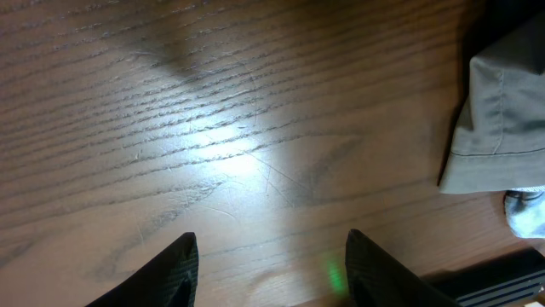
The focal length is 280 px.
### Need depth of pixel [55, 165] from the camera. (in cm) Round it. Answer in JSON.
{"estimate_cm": 13}

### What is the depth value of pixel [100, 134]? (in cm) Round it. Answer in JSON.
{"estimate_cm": 13}

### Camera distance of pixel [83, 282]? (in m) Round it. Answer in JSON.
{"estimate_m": 0.18}

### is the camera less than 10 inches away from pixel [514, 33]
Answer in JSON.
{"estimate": true}

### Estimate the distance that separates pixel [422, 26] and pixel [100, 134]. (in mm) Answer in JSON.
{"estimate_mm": 160}

